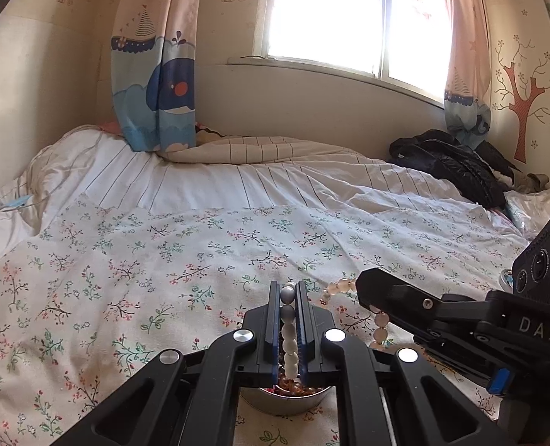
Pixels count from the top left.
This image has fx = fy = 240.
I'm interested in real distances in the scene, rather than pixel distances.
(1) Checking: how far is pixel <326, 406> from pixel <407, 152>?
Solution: 102.3 centimetres
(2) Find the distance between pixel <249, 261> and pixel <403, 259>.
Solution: 24.5 centimetres
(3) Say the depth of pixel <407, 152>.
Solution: 89.7 centimetres
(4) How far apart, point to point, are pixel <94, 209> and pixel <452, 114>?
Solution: 157.5 centimetres
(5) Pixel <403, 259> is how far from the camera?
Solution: 34.2 centimetres
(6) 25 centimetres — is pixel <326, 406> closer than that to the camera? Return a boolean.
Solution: True
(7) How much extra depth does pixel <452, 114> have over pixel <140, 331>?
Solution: 73.5 centimetres
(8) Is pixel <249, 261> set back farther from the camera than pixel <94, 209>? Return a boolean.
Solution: False
